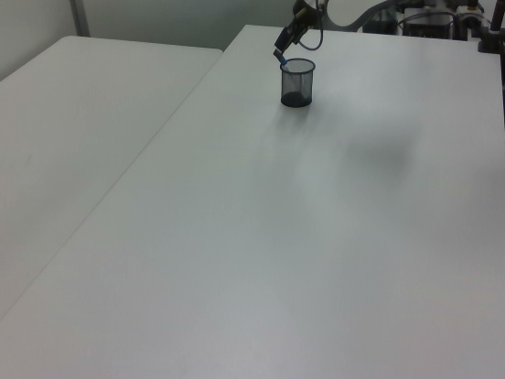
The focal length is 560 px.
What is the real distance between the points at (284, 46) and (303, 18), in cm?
7.5
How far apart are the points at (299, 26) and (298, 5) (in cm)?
4.7
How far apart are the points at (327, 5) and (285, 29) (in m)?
0.181
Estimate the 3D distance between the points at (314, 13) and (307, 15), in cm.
1.5
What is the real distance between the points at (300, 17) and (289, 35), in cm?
4.5
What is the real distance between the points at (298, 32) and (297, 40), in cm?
9.7
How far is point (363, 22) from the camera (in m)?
1.094
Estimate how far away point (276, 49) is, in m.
1.356
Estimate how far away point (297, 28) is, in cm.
129.5
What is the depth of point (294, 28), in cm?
129.2
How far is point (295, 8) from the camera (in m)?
1.281
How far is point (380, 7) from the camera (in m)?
1.055
